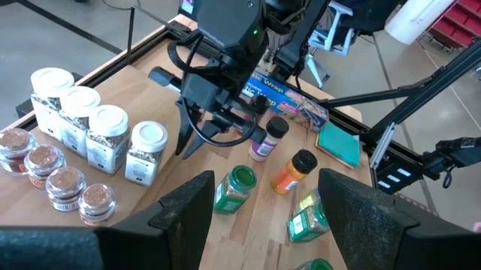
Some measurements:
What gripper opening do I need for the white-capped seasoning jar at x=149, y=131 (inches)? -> 1.7 inches
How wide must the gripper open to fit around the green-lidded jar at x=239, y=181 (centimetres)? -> 5.0 centimetres
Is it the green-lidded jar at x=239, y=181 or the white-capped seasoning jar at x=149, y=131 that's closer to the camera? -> the white-capped seasoning jar
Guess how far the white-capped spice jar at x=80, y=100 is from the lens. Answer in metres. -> 0.309 metres
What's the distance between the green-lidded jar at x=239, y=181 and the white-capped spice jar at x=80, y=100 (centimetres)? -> 24.6 centimetres
